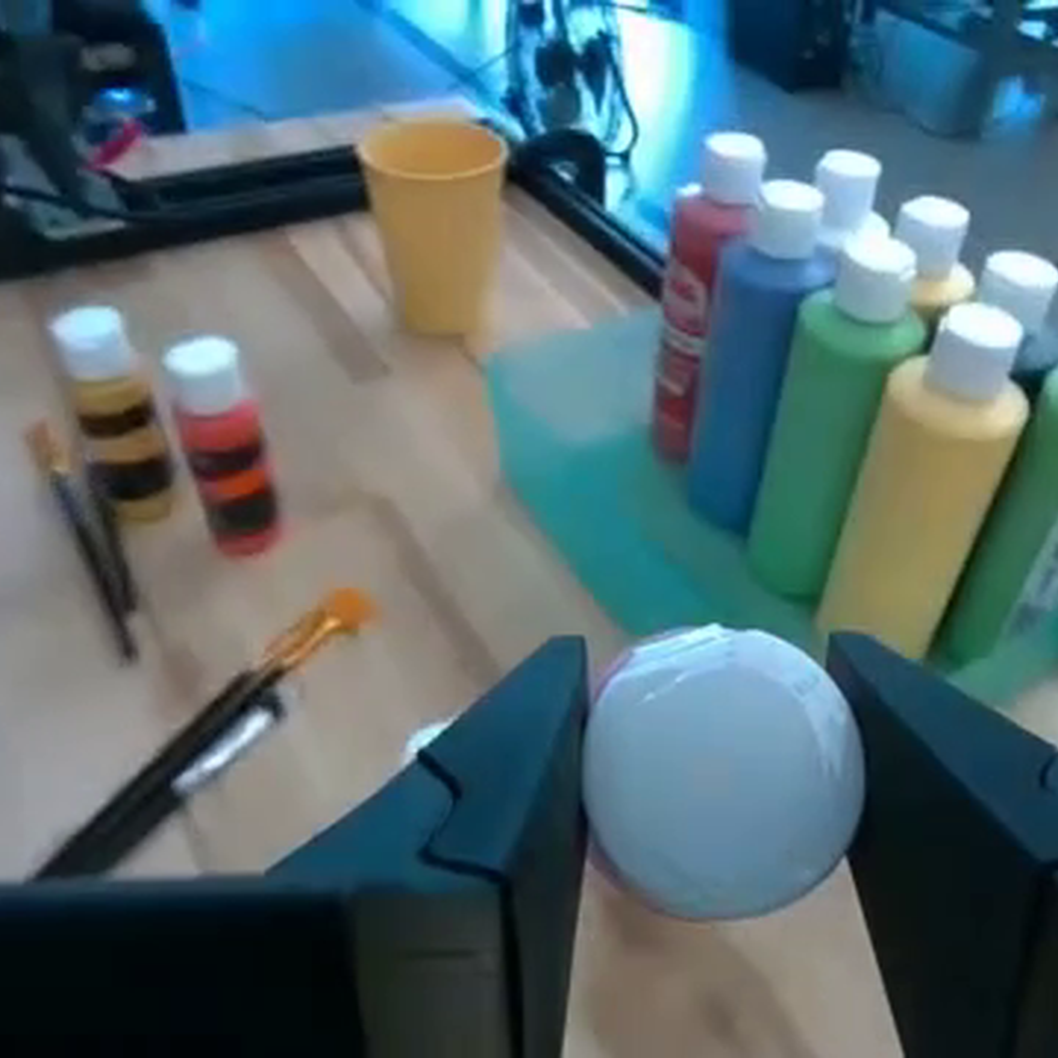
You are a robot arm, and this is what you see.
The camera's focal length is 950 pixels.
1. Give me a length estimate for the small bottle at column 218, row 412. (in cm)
9.9
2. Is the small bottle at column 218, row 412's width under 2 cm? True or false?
False.
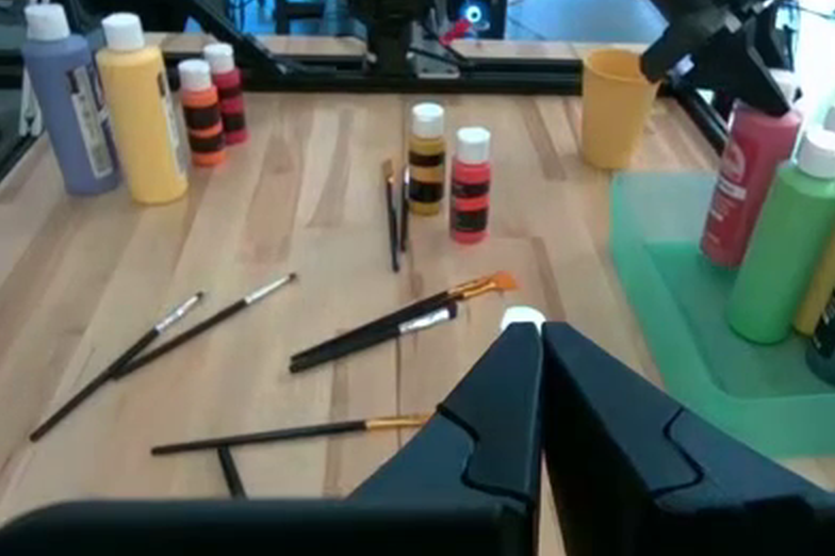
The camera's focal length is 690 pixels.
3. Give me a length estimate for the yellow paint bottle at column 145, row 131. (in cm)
16.4
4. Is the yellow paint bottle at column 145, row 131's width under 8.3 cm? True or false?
True.
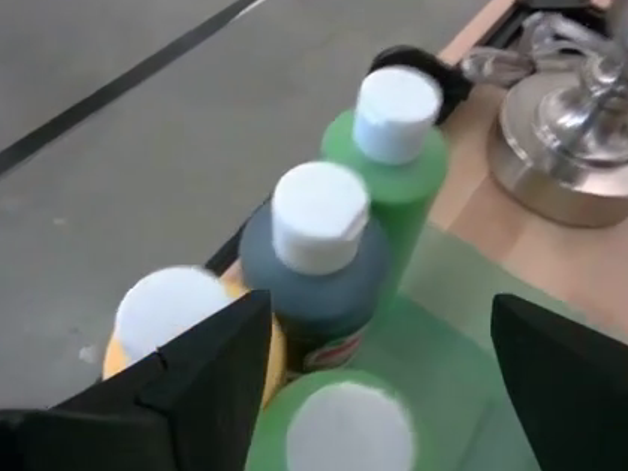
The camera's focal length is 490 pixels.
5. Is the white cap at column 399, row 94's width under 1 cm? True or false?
False.
